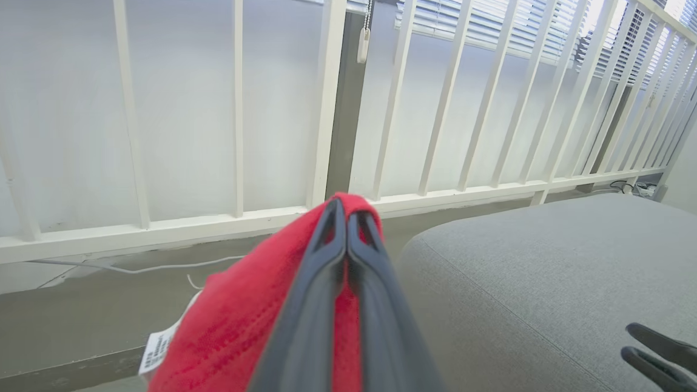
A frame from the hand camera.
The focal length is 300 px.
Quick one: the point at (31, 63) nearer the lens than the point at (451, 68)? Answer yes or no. yes
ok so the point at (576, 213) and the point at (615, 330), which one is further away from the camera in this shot the point at (576, 213)
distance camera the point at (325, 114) 68.5 centimeters
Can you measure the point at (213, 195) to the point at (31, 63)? 49.1 centimeters
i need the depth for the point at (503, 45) 91.9 centimeters
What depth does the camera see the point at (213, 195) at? 86.5 centimeters
